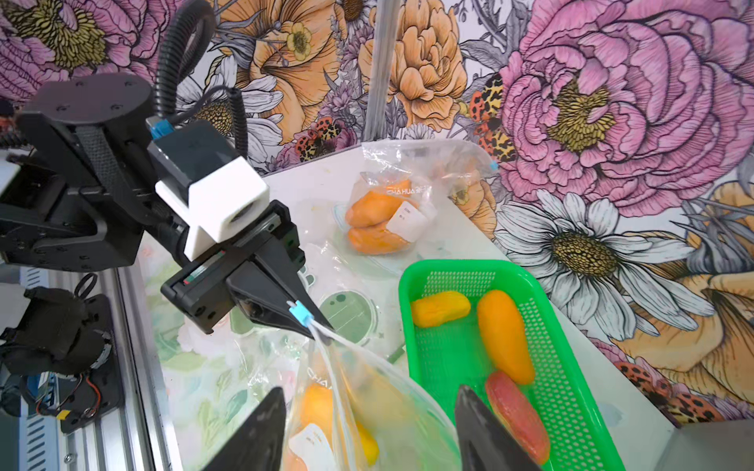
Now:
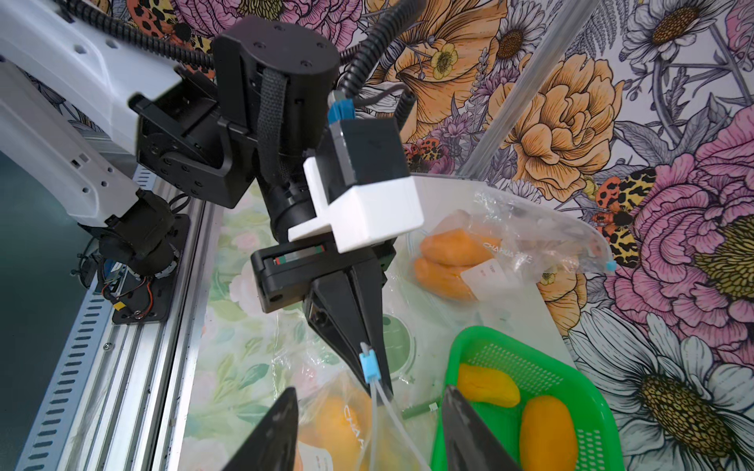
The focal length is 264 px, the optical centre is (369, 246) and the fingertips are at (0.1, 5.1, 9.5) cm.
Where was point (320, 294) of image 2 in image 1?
[237, 288]
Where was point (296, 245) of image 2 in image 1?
[198, 261]
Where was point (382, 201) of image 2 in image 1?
[222, 185]
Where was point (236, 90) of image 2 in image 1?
[68, 156]
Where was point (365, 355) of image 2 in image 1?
[293, 307]
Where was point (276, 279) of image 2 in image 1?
[190, 296]
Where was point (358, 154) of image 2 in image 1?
[184, 159]
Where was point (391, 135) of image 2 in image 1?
[205, 131]
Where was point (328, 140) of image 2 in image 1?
[155, 161]
